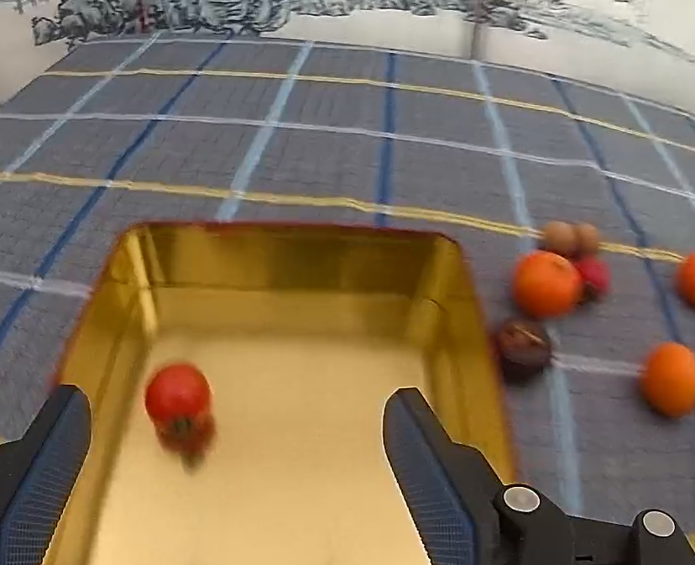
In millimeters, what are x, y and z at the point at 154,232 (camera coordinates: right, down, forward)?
(-99, -25, 252)

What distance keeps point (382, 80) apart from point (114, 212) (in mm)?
322

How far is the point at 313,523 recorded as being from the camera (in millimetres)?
202

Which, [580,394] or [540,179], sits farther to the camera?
[540,179]

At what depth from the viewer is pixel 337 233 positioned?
26.1 centimetres

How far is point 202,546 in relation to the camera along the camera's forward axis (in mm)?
187

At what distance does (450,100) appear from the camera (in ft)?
1.627

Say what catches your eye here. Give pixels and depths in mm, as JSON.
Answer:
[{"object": "red tomato", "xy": [178, 394], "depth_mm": 210}]

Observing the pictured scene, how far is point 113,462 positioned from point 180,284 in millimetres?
110

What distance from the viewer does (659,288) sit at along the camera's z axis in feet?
1.060

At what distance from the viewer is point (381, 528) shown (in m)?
0.204

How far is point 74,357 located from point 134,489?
0.213 ft

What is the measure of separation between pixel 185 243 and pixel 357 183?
6.24 inches

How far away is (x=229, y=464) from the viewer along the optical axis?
0.216m

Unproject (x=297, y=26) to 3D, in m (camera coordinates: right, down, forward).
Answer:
(-0.059, -0.368, 0.679)

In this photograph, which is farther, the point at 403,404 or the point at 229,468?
the point at 229,468

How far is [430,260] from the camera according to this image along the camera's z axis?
0.270m

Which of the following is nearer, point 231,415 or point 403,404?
point 403,404
